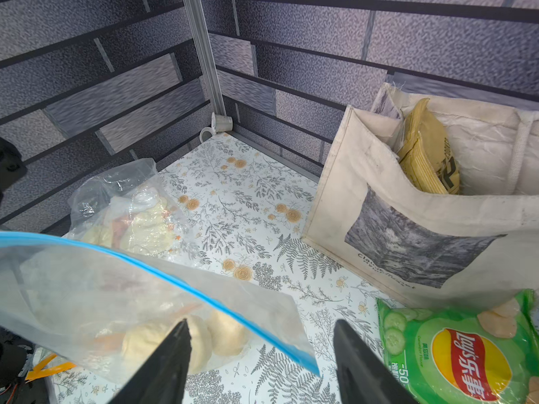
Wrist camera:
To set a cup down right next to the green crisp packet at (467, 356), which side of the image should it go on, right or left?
Right
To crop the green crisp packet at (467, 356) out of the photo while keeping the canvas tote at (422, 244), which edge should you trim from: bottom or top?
Bottom
